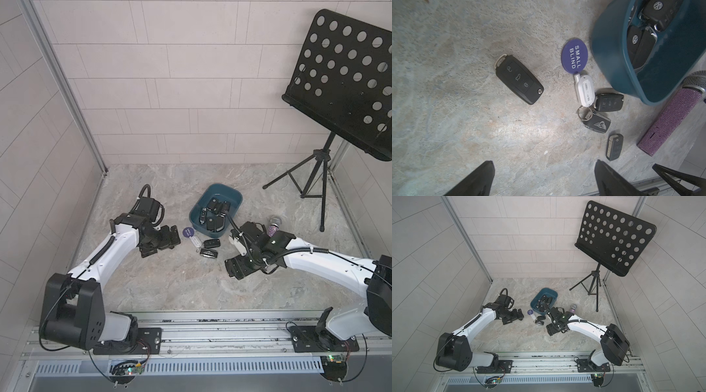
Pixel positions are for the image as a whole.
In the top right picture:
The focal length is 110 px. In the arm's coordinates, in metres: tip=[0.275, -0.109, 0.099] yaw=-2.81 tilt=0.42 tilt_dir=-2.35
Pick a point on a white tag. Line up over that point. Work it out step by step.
White tag: pixel (586, 90)
Spot straight below the gripper: (524, 121)
Gap right in the picture: about 0.102 m
Gap up in the picture: about 0.041 m
Picture right, in the arm's axes = (cos(yaw), sin(yaw)) = (cos(-2.81), sin(-2.81)) = (-0.946, -0.326)
Picture up, in the arm's axes = (-sin(yaw), cos(yaw)) = (0.326, -0.946)
Move = gap right * picture right + gap up * picture up = 0.102 * (-0.946, -0.326) + 0.041 * (0.326, -0.946) = (-0.083, -0.072) m
New position = tip + move = (0.275, -0.109) + (-0.083, -0.072) = (0.192, -0.181) m
Distance to move = sqrt((-0.083)^2 + (-0.072)^2) = 0.110 m
Already lined up (within 0.02 m)? 0.110 >= 0.02, so no
